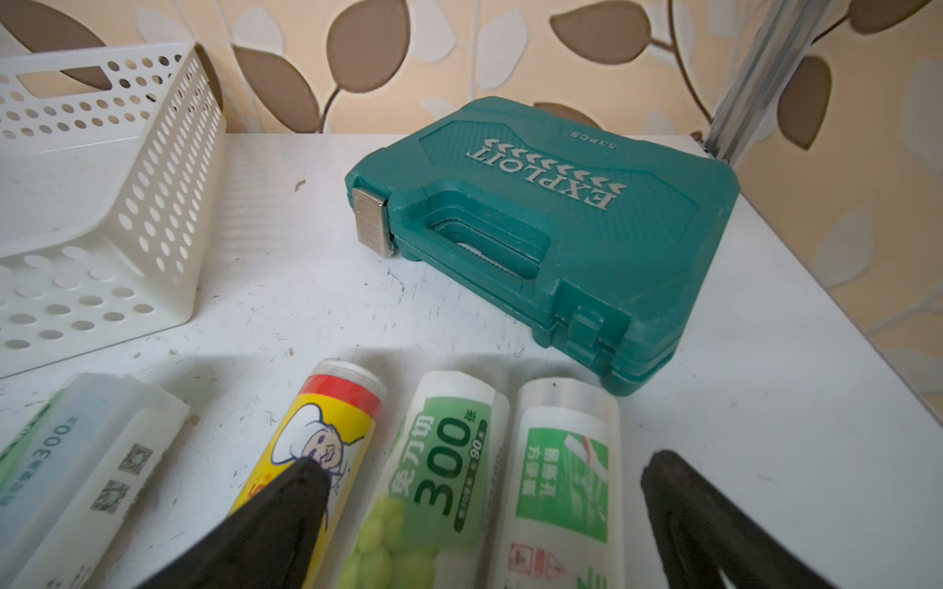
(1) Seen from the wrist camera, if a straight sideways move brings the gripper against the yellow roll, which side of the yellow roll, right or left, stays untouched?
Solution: Left.
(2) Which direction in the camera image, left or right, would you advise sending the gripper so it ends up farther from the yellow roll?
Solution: Right.
